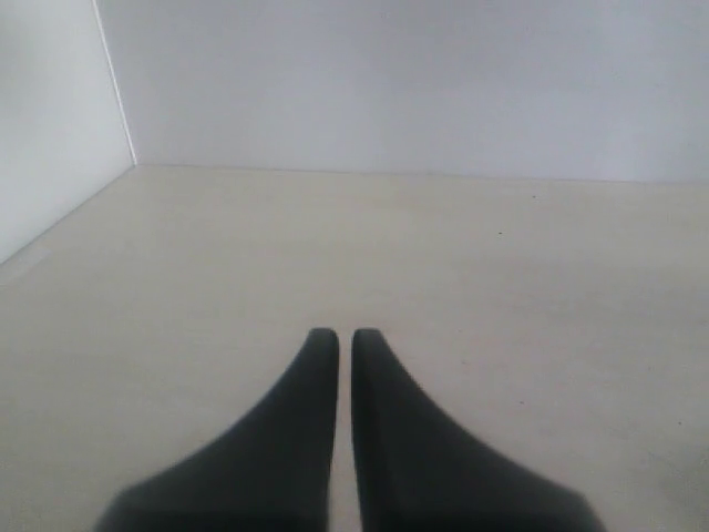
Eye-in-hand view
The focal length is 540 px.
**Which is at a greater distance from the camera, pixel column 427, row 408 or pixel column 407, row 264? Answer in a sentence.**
Comparing pixel column 427, row 408 with pixel column 407, row 264, the object at greater depth is pixel column 407, row 264.

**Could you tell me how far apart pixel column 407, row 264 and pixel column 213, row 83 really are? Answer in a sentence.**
The actual distance between pixel column 407, row 264 and pixel column 213, row 83 is close to 35.6 centimetres.

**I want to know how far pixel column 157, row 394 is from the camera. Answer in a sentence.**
Pixel column 157, row 394 sits 38.3 centimetres from the camera.

